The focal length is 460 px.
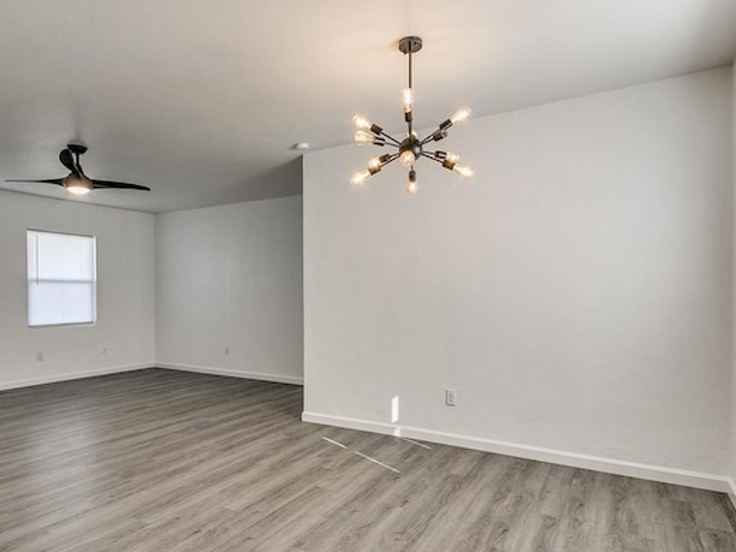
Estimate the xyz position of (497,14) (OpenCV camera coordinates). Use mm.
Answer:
(667, -1342, 2476)

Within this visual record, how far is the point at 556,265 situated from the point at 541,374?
2.76 ft

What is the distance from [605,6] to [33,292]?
24.3 ft

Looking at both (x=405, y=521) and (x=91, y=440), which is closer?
(x=405, y=521)

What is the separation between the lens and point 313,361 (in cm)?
467

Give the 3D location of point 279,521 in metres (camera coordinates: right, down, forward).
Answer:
(-0.51, 1.41, 2.56)

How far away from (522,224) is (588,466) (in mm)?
1869

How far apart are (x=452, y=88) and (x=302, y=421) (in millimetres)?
3356

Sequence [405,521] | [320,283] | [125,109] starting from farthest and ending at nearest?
[320,283]
[125,109]
[405,521]

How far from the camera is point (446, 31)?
2613mm

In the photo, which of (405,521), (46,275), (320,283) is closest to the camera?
(405,521)

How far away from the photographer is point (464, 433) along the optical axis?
382 centimetres

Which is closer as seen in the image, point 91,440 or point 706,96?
point 706,96

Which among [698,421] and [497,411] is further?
[497,411]

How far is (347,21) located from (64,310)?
6.54 metres

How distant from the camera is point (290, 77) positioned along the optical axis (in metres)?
3.12

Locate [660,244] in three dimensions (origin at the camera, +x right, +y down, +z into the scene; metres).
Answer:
(1.99, -0.21, 3.21)

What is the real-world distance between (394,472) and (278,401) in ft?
8.63

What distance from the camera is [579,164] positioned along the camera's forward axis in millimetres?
3483

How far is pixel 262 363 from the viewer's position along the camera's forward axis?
7025mm

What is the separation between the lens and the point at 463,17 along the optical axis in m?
2.49

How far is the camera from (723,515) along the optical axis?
264 centimetres

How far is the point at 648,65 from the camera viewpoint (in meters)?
3.05
